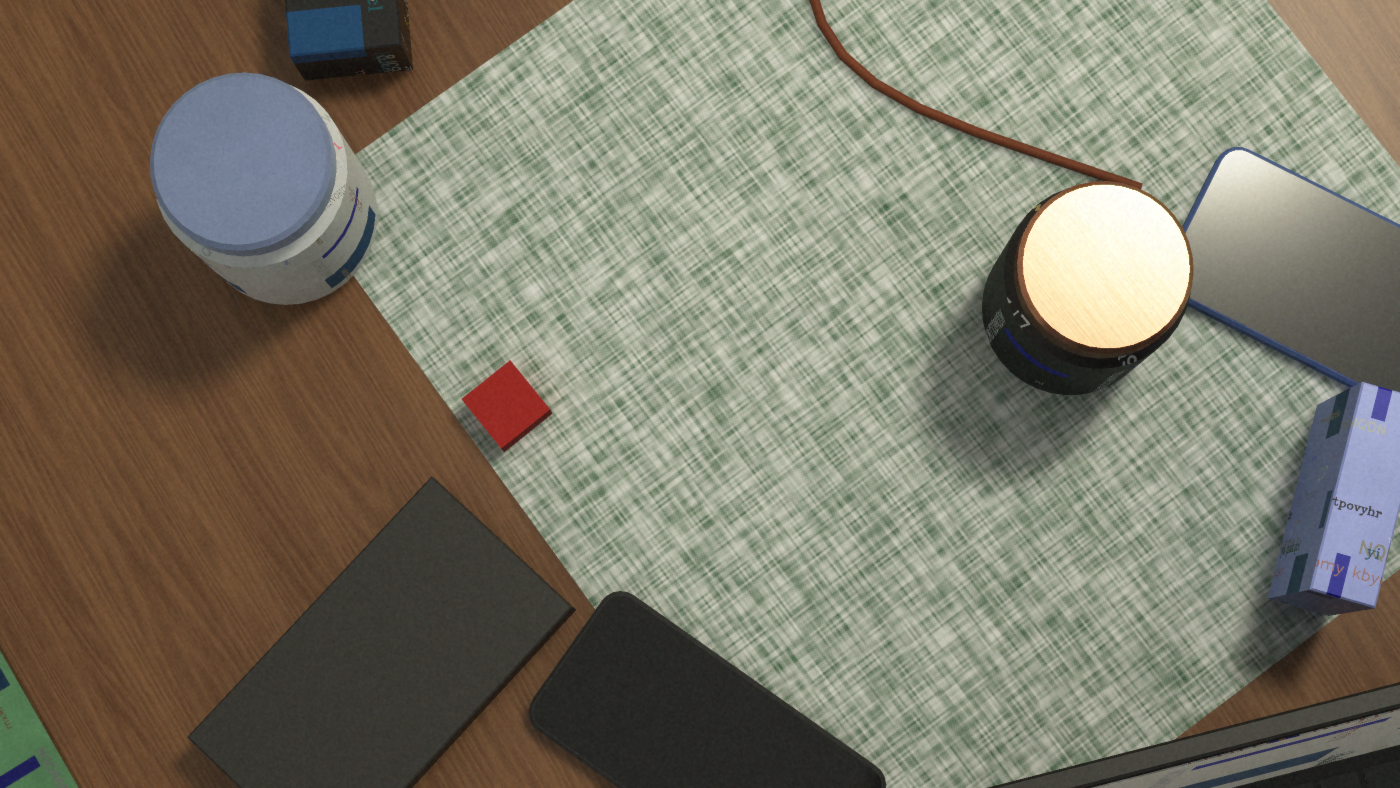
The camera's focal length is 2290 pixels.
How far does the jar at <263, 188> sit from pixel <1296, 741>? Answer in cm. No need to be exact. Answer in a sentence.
The estimated distance from the jar at <263, 188> to pixel <1296, 741> is 44 cm.
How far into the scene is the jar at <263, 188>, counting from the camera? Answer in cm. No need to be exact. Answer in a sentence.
Along the camera's viewing axis, the jar at <263, 188> is 89 cm out.
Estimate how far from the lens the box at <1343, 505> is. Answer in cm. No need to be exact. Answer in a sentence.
Relative to the camera, the box at <1343, 505> sits at a depth of 91 cm.
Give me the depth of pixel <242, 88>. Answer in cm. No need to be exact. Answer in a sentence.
The range from the camera to pixel <242, 88> is 90 cm.
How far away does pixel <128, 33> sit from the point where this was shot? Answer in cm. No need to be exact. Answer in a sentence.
From the viewpoint of this photo, pixel <128, 33> is 102 cm away.
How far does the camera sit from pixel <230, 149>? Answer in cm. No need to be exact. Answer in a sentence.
The depth of pixel <230, 149> is 89 cm.
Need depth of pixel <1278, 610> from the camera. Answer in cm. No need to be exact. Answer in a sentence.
The camera is separated from pixel <1278, 610> by 98 cm.
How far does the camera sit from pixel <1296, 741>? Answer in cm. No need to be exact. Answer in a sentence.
Relative to the camera, pixel <1296, 741> sits at a depth of 80 cm.
